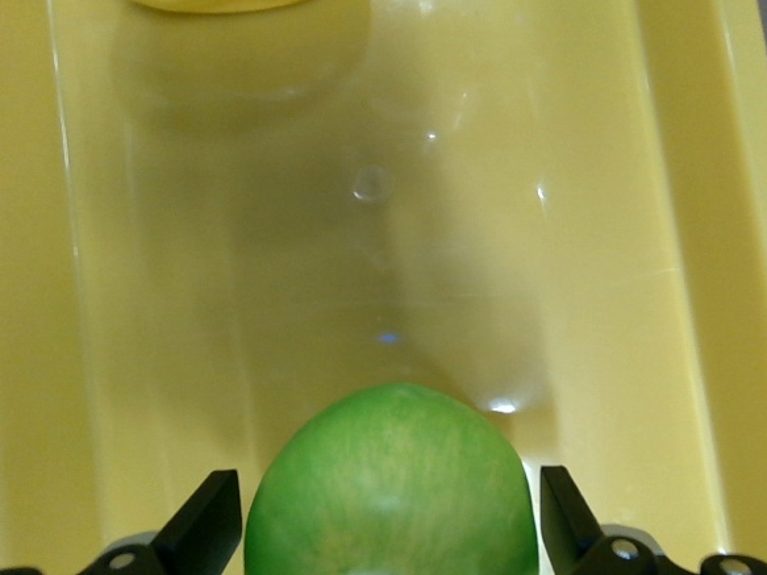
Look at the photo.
if the hand moves 4.1 centimetres straight ahead, does it still fall short of the tray at 501,191
Answer in JSON.
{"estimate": false}
How far sideways must you move the gripper to be aligned with the tray at 501,191? Report lengths in cm. Answer in JSON. Count right as positive.
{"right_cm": 3.9}
Give the lateral move that would center the gripper on the apple at 396,503. Report lengths in cm. Answer in JSON. Positive means right.
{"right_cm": 0.4}
Up-down offset from the TCP line to the tray at 501,191, per the wrist camera? Report lengths in cm. Answer in JSON. Use signs: + is down.
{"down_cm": -9.3}
